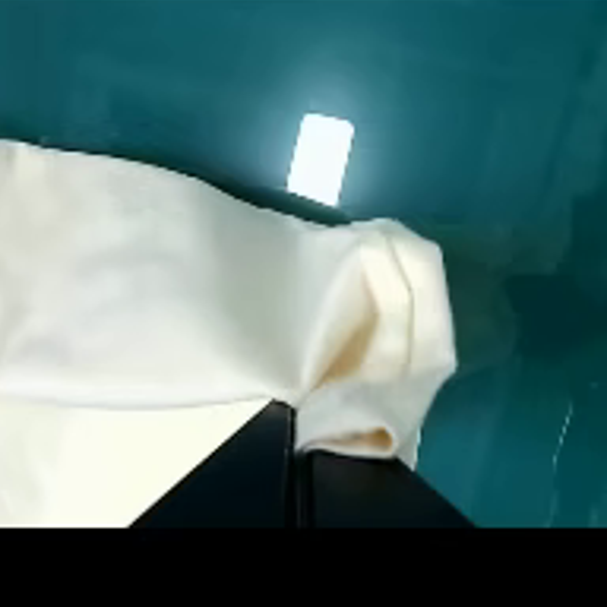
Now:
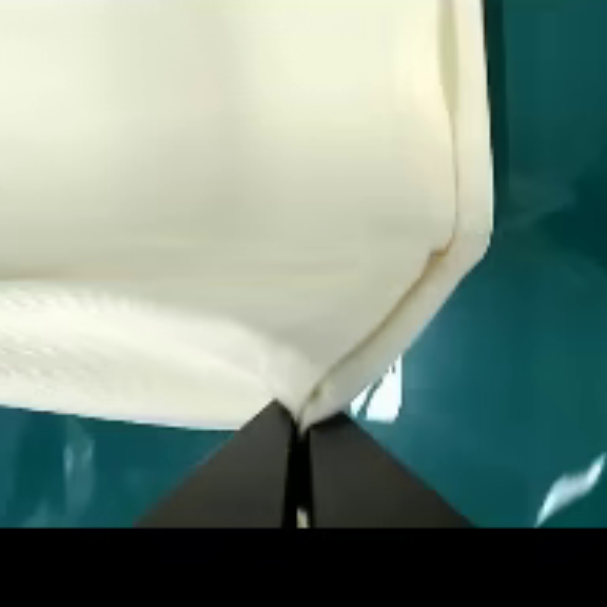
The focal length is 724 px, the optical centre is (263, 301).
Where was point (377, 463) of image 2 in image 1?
on the gripper
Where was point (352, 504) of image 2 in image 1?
on the gripper
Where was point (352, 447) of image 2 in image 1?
on the gripper
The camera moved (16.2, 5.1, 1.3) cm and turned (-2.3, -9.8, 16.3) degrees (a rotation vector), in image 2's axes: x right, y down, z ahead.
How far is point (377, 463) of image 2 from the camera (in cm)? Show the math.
In image 1: it moves with the camera, so can't triangulate
Depth ~ 12.7 cm
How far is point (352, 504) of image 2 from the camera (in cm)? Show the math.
In image 1: it moves with the camera, so can't triangulate
Depth ~ 11.4 cm
